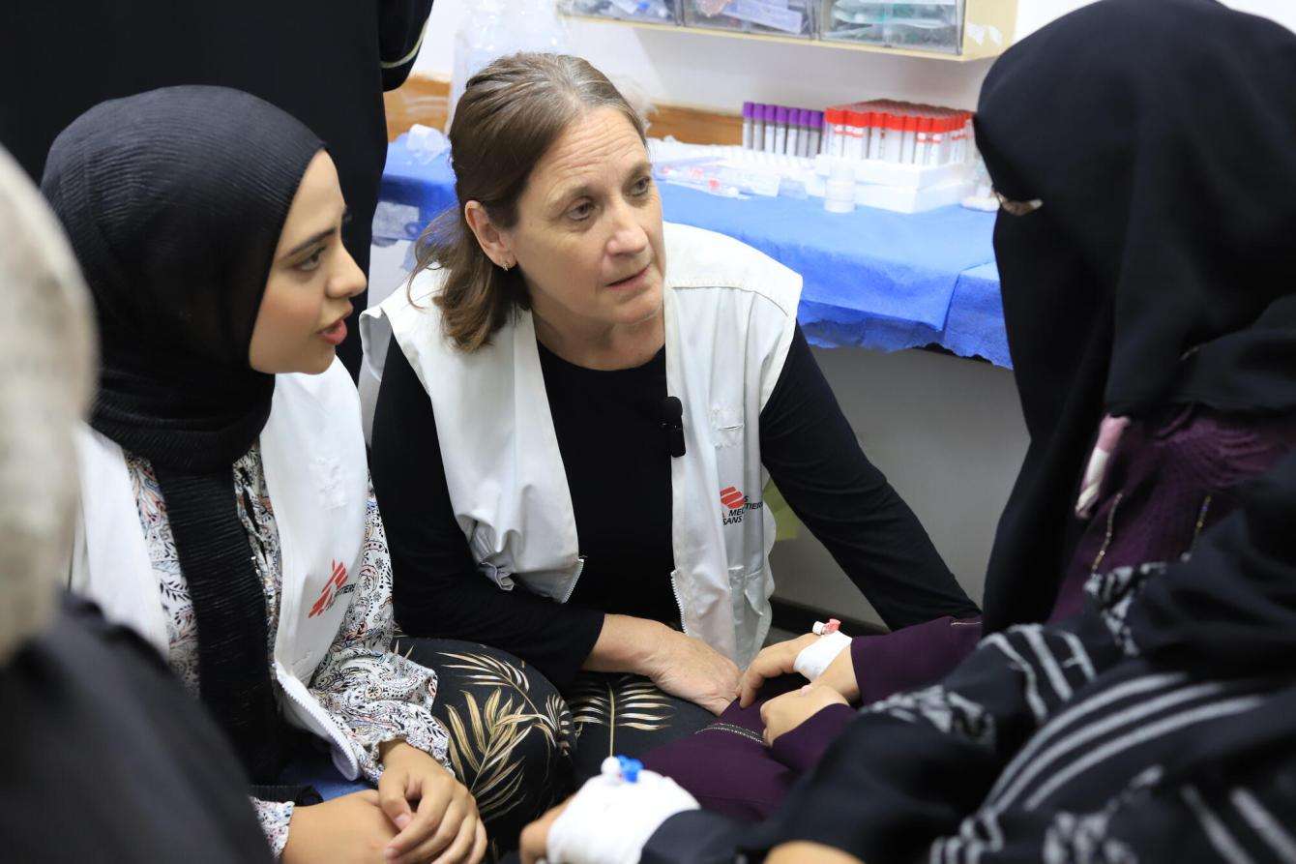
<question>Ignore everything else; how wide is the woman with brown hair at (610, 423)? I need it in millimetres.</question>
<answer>411 millimetres, roughly.</answer>
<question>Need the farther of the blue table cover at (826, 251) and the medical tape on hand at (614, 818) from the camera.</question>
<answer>The blue table cover lies farther out.</answer>
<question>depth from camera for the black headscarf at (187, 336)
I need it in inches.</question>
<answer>It's 56.2 inches away.</answer>
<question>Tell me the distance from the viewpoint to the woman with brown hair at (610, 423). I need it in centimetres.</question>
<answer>The woman with brown hair at (610, 423) sits about 174.9 centimetres away.</answer>
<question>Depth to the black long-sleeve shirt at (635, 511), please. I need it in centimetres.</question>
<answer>Its depth is about 176.2 centimetres.</answer>
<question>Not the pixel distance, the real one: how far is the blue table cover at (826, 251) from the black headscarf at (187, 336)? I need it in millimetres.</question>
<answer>903 millimetres or so.</answer>
